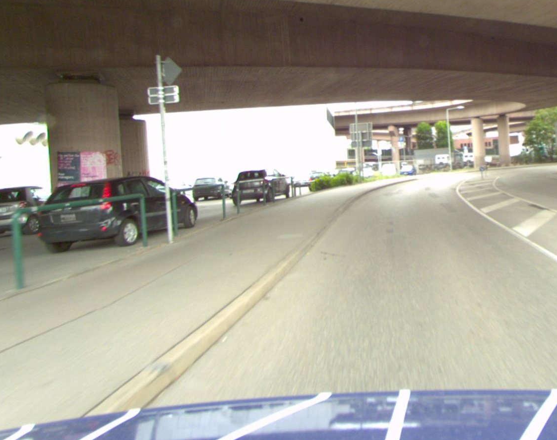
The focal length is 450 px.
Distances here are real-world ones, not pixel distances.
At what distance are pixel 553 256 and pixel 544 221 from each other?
14.1ft

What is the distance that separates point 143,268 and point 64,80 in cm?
1058

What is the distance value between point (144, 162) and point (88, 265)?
15060mm

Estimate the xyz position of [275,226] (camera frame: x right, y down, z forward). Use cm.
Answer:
(6, 15, 1235)

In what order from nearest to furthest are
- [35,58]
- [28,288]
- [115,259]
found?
[28,288], [115,259], [35,58]

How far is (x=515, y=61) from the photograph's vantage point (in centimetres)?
2186

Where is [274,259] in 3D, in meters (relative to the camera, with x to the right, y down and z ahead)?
(0.04, 0.64, 7.95)

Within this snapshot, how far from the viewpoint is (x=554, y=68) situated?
24.0 metres

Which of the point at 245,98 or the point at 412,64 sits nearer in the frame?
the point at 412,64

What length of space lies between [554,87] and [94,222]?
30769 mm

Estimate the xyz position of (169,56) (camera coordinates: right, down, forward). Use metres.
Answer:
(-3.46, -5.59, 16.50)

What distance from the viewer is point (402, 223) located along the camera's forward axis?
39.1 feet

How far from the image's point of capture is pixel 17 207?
1656cm

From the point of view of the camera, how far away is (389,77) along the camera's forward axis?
2008cm

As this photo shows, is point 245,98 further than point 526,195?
Yes

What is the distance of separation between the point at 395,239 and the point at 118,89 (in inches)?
533

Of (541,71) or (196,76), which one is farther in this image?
(541,71)

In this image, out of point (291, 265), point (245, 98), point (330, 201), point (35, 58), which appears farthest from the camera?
point (245, 98)

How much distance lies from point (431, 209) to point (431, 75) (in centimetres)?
872

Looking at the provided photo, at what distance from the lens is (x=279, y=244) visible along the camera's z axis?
9.40m

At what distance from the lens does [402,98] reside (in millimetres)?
25912

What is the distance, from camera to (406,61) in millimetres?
18924

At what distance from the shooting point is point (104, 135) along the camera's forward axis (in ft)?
54.7
